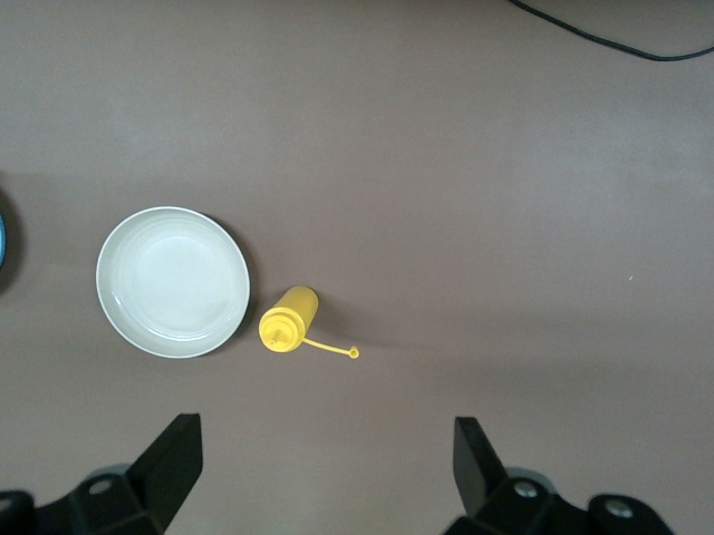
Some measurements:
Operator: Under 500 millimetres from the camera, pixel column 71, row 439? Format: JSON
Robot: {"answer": false}
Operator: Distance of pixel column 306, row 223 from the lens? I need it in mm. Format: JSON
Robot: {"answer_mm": 562}
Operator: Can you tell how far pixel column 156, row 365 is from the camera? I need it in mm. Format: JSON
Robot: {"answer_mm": 594}
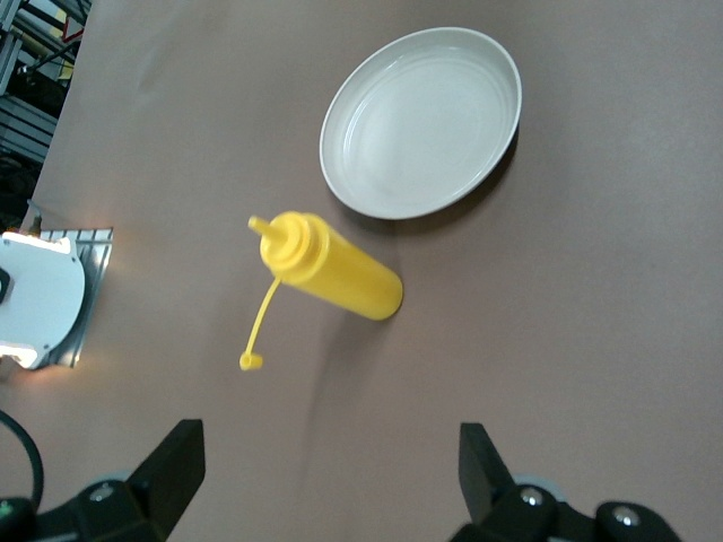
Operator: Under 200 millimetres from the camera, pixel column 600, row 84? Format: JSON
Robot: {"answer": false}
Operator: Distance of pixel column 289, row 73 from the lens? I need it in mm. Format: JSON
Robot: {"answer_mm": 541}
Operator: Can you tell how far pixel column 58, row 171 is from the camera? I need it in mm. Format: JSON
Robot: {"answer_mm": 739}
